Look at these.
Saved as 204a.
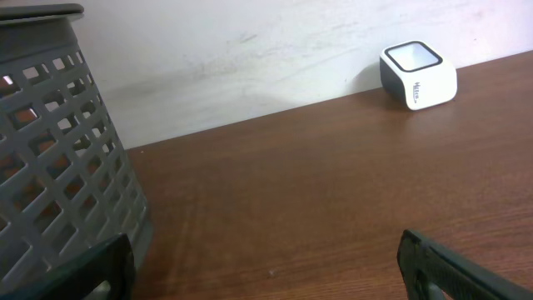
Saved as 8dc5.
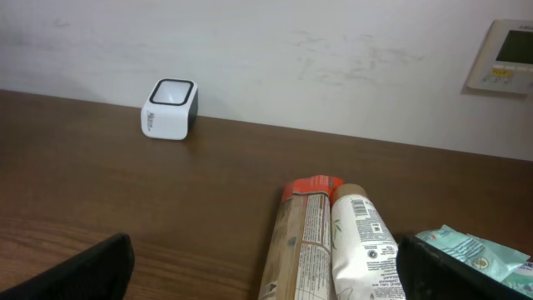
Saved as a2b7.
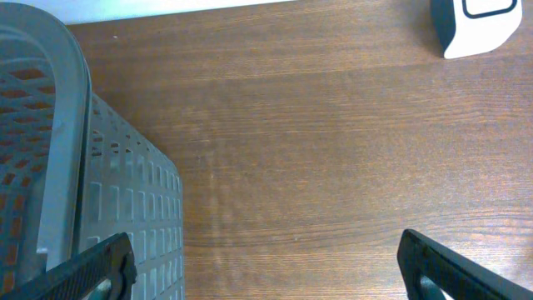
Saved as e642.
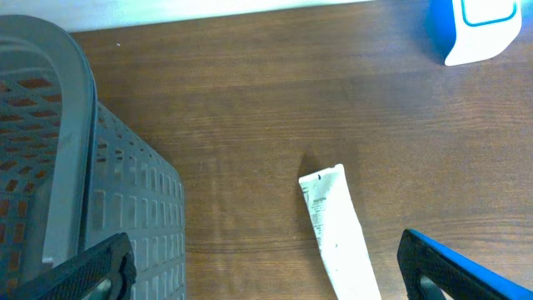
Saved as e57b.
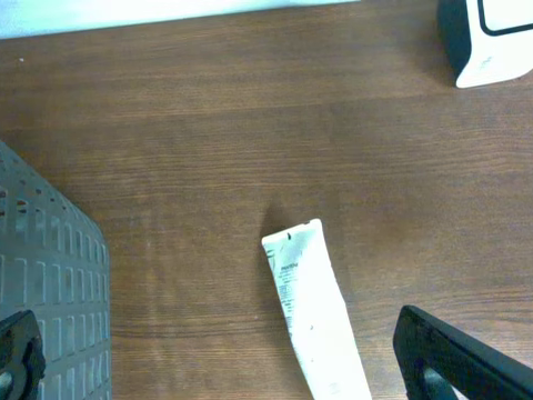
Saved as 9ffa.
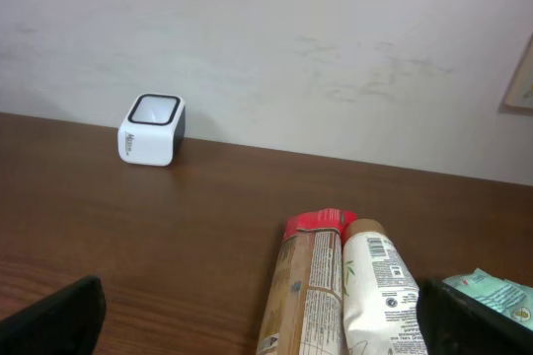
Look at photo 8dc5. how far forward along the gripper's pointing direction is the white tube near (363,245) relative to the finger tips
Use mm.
Roughly 109 millimeters.
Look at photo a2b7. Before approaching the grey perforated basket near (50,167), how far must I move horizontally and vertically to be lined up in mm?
Left: 113 millimeters; up: 3 millimeters.
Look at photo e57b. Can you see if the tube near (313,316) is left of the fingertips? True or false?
False.
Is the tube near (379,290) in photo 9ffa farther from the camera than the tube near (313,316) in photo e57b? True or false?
False.
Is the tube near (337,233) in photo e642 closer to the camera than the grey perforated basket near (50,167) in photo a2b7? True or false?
False.
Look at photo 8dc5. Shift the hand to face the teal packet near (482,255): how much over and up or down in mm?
Right: 200 millimeters; down: 119 millimeters.
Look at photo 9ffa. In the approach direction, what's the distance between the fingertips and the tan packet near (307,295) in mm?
Roughly 122 millimeters.
